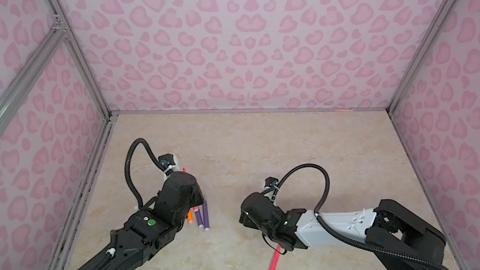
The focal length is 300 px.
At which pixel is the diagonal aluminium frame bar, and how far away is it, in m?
(15, 92), 0.729 m
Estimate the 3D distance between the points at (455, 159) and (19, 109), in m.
1.244
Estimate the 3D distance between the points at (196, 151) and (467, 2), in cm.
96.0
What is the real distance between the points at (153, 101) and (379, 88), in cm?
91.2
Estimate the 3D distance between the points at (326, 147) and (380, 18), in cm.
46.8
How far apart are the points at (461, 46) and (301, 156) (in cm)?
58.9
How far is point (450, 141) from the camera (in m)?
0.955
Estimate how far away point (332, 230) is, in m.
0.535
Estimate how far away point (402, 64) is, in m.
1.100
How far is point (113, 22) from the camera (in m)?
0.969
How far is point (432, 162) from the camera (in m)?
1.043
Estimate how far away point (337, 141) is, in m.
1.139
